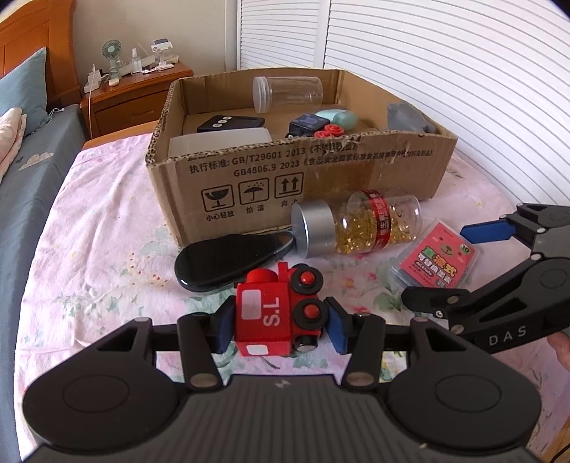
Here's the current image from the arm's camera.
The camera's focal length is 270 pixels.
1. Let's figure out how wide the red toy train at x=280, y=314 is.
Something like 4.7 cm.
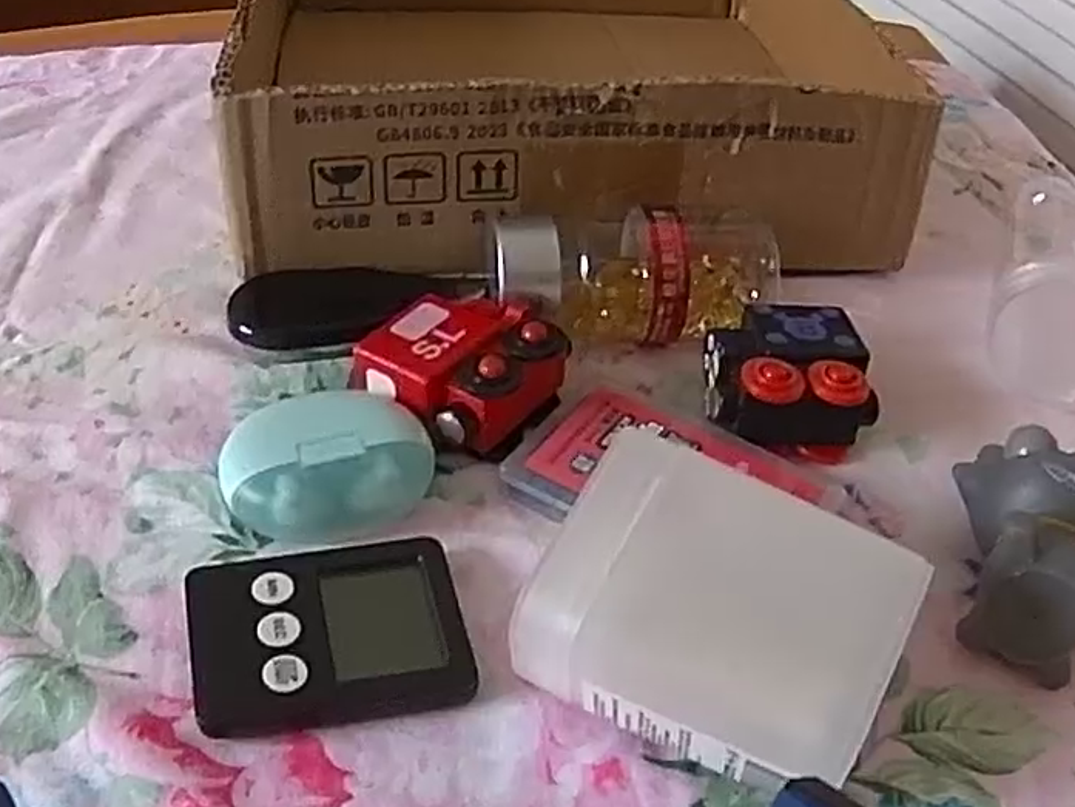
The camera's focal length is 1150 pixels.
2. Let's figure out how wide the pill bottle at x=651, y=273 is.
Something like 4.4 cm.
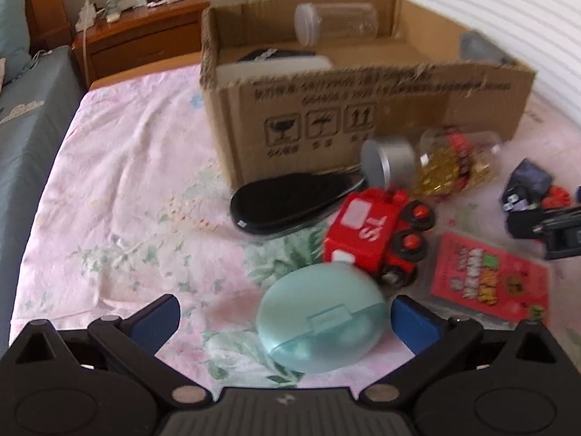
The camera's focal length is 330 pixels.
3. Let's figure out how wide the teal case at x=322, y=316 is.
Something like 5.8 cm.
